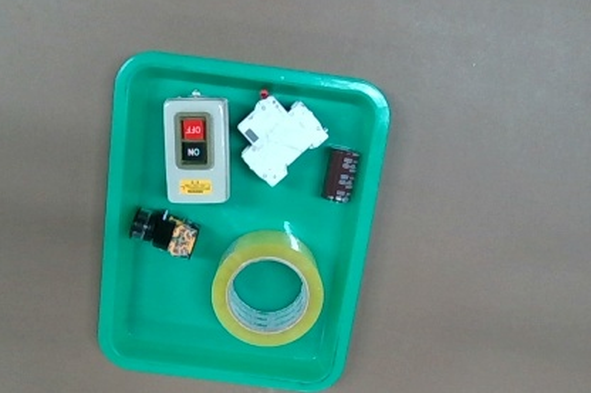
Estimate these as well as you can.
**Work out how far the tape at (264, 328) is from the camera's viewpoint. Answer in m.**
0.567 m

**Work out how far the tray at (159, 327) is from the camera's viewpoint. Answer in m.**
0.613 m

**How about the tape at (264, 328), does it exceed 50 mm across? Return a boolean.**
True

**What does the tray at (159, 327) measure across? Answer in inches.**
10.3 in

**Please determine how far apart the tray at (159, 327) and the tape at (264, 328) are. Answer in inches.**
4.9 in

